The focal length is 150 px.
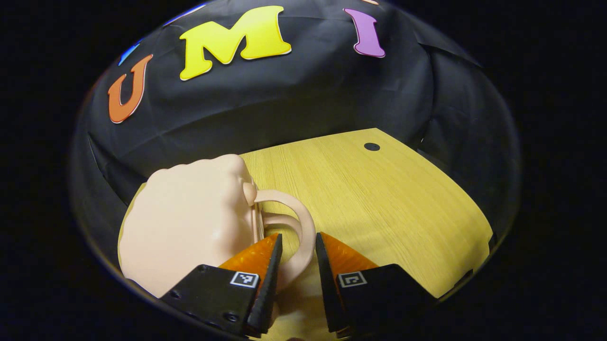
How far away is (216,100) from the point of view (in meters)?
0.323

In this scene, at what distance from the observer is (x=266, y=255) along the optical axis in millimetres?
97

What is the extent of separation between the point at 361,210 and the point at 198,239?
9.76 inches

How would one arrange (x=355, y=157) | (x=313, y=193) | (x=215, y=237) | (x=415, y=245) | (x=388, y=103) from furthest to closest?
1. (x=388, y=103)
2. (x=355, y=157)
3. (x=313, y=193)
4. (x=415, y=245)
5. (x=215, y=237)

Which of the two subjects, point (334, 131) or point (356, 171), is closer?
point (356, 171)

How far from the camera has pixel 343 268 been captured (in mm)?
77

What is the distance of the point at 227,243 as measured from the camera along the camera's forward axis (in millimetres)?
105

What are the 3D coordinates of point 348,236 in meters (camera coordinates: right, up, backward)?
(0.071, -0.115, -0.208)

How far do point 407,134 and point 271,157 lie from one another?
598mm

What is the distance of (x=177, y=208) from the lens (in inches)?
4.70

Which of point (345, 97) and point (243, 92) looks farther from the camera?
point (345, 97)

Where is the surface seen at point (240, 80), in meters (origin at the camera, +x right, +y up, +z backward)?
(-0.168, 0.281, -0.306)

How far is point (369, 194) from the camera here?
27.4 centimetres

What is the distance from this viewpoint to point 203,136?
14.74 inches

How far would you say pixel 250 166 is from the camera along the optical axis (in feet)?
1.349

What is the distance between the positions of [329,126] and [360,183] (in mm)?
267

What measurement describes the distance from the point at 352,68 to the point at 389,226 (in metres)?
0.496

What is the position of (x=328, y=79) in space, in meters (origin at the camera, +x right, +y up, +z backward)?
(0.078, 0.314, -0.363)

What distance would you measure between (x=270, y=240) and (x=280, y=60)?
450mm

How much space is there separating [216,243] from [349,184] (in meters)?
0.270

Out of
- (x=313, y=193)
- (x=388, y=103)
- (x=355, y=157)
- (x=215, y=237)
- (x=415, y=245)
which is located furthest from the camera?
(x=388, y=103)

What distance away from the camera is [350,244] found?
0.647 feet

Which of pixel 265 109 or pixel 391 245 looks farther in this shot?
pixel 265 109
